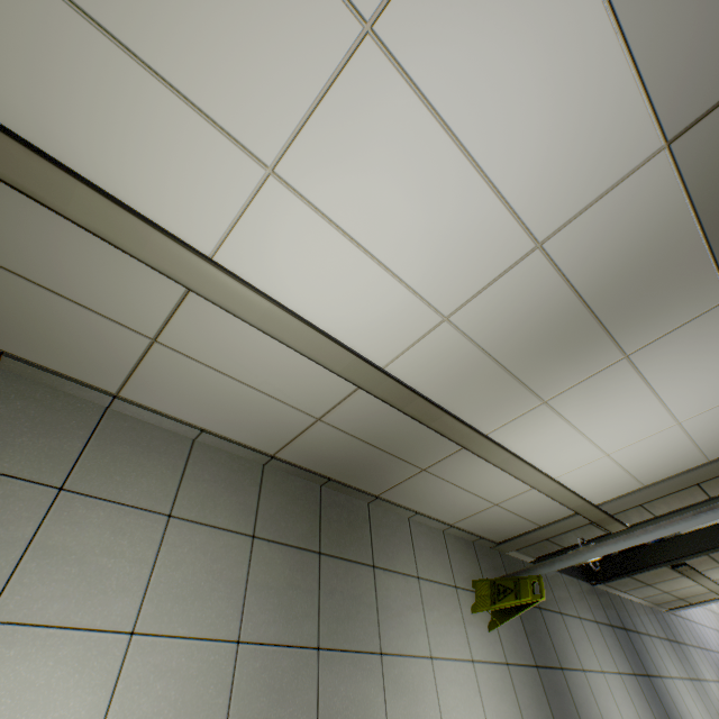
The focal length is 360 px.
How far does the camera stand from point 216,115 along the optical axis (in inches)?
44.9

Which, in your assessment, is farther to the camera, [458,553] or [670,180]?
[458,553]

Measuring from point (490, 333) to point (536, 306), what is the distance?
0.80ft

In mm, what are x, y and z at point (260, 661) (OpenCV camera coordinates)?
(-496, 1505, 1794)

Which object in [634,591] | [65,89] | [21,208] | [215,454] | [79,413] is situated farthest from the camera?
[634,591]

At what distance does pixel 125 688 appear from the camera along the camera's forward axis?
1.42 metres

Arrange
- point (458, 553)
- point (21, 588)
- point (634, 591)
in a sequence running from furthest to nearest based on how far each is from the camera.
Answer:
1. point (634, 591)
2. point (458, 553)
3. point (21, 588)

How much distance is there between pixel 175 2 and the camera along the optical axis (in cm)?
97

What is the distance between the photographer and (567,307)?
1.76m

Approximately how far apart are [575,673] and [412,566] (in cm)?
241

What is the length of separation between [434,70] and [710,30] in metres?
0.83

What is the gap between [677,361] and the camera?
2074mm

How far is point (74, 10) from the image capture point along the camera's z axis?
0.96 m

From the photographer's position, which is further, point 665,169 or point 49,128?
point 665,169

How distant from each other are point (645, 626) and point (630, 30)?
26.1 ft

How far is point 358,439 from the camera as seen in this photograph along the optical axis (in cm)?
240

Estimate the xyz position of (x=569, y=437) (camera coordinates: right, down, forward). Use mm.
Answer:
(1485, 554, 2549)

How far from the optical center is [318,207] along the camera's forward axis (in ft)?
4.45

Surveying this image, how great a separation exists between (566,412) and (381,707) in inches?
82.0

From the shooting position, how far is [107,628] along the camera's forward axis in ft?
4.87

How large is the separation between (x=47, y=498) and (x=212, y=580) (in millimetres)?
858

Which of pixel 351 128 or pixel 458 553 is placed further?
pixel 458 553

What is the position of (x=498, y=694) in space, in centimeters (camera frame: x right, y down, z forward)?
(106, 257, 275)
